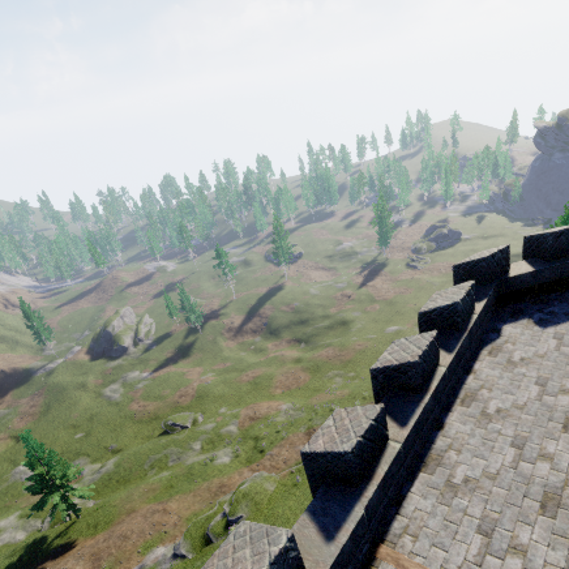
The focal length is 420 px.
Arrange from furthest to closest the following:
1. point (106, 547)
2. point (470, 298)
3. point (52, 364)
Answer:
1. point (52, 364)
2. point (106, 547)
3. point (470, 298)

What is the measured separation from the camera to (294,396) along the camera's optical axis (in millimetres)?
54208

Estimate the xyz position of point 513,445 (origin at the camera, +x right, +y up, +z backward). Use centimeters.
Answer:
(495, -350, -822)

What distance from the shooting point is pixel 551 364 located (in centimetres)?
1023

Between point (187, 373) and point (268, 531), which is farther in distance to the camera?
point (187, 373)

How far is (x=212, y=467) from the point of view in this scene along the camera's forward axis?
40293 mm

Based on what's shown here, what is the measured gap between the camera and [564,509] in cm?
664

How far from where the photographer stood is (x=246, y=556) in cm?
556

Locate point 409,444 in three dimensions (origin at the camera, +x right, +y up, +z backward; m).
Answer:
(2.55, -3.30, -7.99)

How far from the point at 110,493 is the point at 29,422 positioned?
30.9 metres

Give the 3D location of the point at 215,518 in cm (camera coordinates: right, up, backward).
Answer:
(-489, -1697, -2884)

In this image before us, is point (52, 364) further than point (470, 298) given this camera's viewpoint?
Yes

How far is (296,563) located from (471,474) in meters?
4.25

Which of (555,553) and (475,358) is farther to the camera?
(475,358)

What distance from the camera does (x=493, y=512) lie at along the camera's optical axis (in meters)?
6.98

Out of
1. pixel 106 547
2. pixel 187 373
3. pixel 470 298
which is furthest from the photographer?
pixel 187 373

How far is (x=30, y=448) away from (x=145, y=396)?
30.9 metres

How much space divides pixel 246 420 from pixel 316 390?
33.8ft

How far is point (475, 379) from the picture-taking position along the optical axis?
34.3 ft

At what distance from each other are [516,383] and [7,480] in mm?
63519

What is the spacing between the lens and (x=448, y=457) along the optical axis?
8.35 meters

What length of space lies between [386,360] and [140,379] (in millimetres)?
68025

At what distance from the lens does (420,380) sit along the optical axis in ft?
29.2
